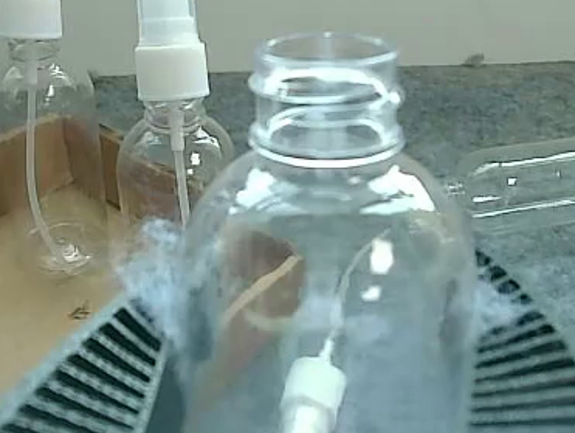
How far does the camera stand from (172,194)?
23.3cm

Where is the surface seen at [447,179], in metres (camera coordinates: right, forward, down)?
(0.087, 0.388, -0.021)

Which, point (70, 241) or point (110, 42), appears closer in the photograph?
point (70, 241)

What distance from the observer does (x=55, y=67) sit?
26.0 cm

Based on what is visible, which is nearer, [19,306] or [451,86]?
[19,306]

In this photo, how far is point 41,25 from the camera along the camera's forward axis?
0.246 metres

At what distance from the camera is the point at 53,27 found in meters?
0.249

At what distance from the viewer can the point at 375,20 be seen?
45.9cm

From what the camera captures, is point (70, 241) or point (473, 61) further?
point (473, 61)

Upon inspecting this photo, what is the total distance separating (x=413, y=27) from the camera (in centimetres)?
46.7

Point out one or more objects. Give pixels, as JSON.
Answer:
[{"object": "uncapped bottle", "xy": [326, 304]}]

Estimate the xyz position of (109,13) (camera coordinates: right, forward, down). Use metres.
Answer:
(-0.111, 0.424, -0.127)

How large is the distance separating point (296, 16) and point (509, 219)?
0.619 ft

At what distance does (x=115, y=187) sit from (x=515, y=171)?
220mm

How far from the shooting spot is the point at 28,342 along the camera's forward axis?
0.914ft

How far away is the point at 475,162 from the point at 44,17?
0.832 feet

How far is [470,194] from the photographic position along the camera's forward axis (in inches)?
14.89
